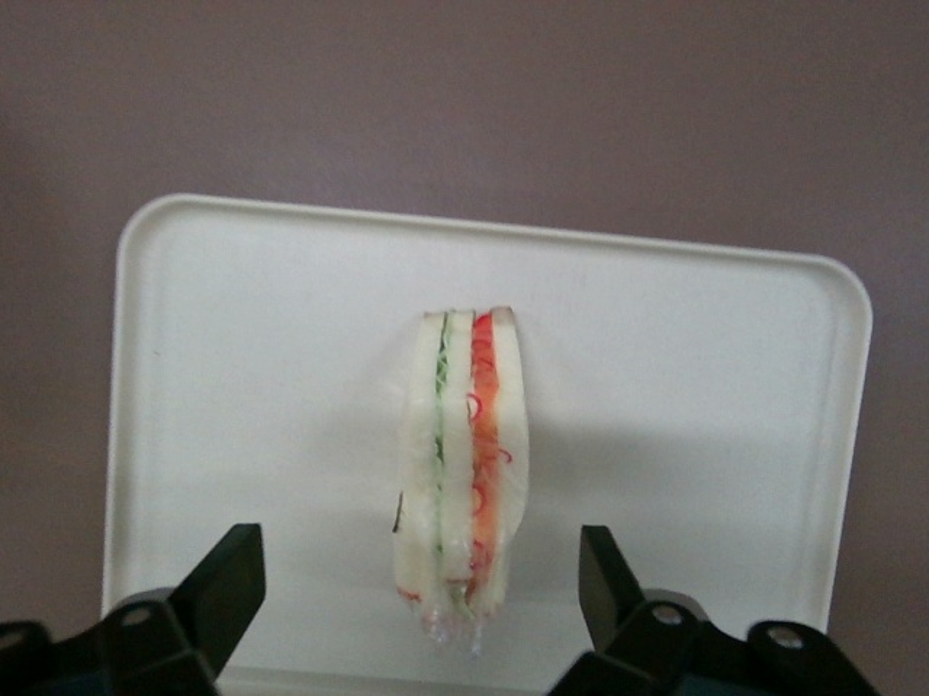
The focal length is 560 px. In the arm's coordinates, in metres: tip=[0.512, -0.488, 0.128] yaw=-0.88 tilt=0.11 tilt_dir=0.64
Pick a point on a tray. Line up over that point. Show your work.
Tray: at (694, 373)
Spot straight below the gripper: (437, 474)
Gap right in the picture ~ 0.131 m
Gap up in the picture ~ 0.036 m
Picture right, in the arm's axes = (cos(yaw), sin(yaw)) = (cos(-0.88), sin(-0.88)) = (0.637, -0.771)
Picture up, in the arm's axes = (-sin(yaw), cos(yaw)) = (0.771, 0.637)
Move = gap right * picture right + gap up * picture up = 0.131 * (0.637, -0.771) + 0.036 * (0.771, 0.637) = (0.111, -0.078) m
Goal = tip + move = (0.512, -0.488) + (0.111, -0.078) = (0.623, -0.566) m
Length of the move = sqrt(0.111**2 + (-0.078)**2) = 0.136 m
Lined up to begin with (within 0.02 m)? 0.136 >= 0.02, so no
